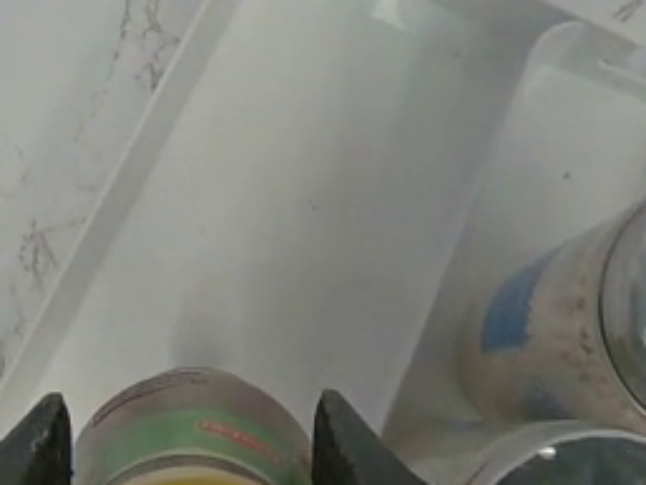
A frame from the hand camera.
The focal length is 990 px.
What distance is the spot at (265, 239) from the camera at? Roughly 0.352 meters.
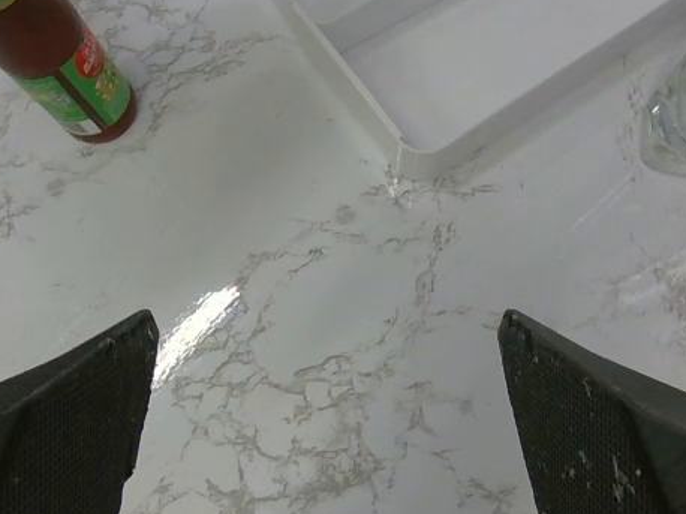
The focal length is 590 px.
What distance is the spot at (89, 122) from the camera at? Roughly 0.359 meters.
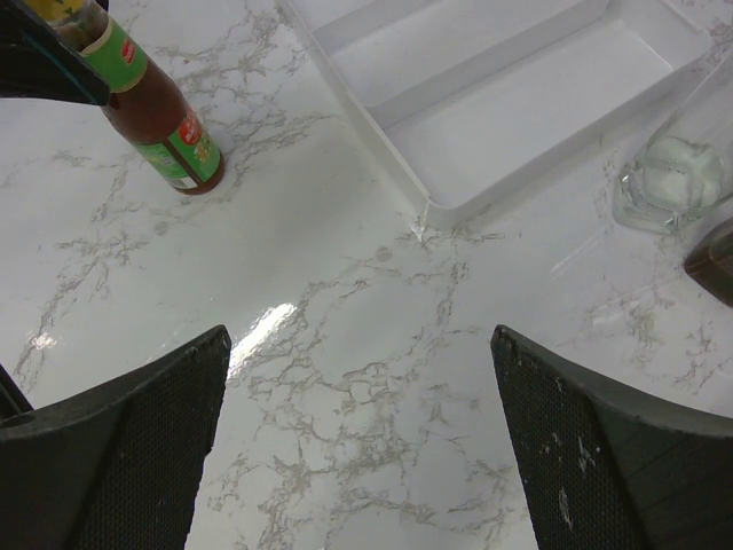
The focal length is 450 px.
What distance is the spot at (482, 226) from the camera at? Roughly 0.367 meters.
